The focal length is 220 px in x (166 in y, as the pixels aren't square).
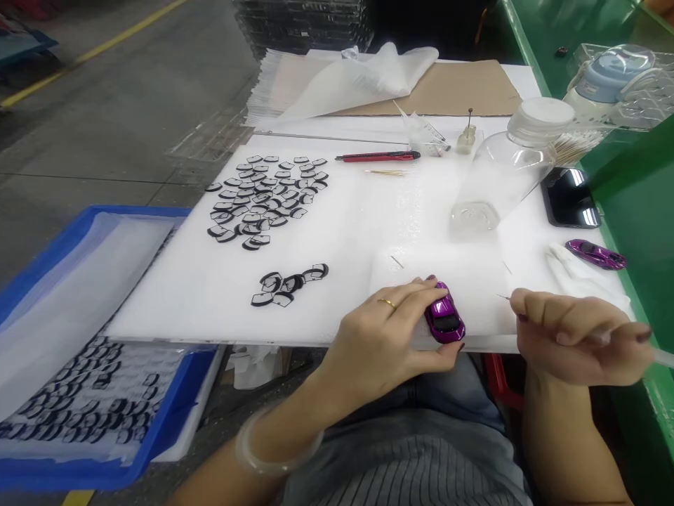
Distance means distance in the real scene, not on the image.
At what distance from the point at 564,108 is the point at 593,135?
25.7 centimetres

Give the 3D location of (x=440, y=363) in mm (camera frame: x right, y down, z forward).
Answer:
(79, 116, 159)

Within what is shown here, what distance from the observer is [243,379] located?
0.803 metres

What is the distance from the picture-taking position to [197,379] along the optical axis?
49.6 cm

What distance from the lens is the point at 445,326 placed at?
179 mm

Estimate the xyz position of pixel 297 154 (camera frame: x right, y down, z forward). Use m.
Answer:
(-0.058, -0.215, 0.410)

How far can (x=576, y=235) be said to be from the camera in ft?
0.743

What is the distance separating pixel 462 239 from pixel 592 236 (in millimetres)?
195

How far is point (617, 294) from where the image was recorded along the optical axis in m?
0.176

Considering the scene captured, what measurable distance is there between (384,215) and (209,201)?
249mm

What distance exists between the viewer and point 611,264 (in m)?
0.189

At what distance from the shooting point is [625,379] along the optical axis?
0.280 ft

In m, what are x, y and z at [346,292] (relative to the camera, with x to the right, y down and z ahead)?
(0.013, 0.061, 0.272)

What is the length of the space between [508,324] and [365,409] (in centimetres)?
27.7

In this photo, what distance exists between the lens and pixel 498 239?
0.830ft

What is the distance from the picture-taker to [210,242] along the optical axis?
0.351 m
